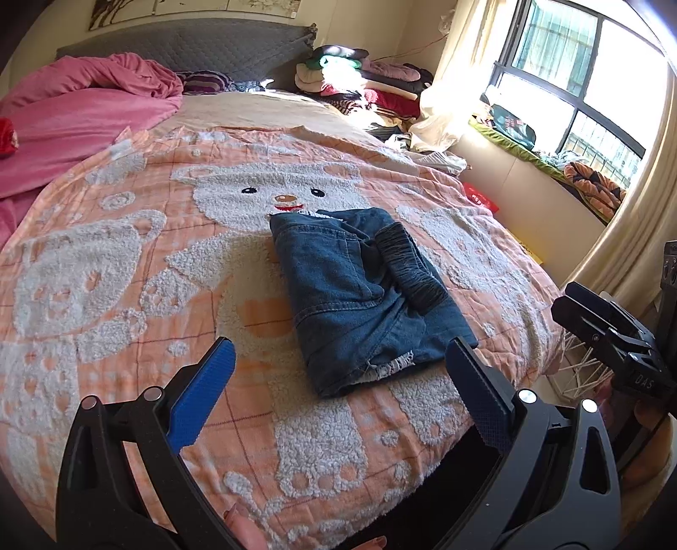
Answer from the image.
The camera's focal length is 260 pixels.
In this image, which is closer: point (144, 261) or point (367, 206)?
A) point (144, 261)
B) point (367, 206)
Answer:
A
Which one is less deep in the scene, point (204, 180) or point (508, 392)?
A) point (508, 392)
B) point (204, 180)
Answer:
A
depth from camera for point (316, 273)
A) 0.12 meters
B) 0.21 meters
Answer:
B
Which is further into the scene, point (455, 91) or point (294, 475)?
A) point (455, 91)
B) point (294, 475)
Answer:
A
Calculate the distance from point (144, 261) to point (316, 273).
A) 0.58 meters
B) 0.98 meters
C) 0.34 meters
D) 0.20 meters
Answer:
D
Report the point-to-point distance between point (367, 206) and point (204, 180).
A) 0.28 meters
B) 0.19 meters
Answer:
A
